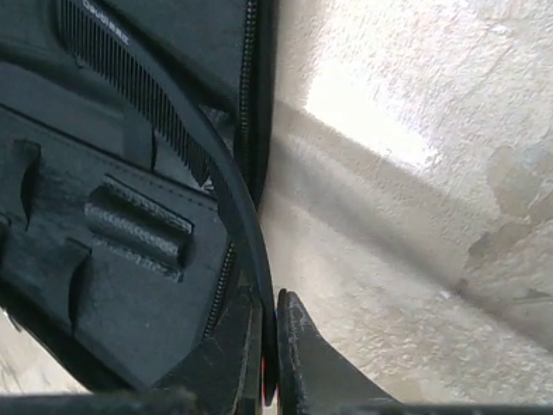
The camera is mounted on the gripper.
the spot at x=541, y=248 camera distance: 5.4 inches
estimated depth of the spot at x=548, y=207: 5.3 inches
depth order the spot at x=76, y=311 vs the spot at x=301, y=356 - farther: the spot at x=76, y=311
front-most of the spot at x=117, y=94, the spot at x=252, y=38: the spot at x=252, y=38
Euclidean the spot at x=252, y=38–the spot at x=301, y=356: 4.1 inches
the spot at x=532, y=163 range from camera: 5.3 inches
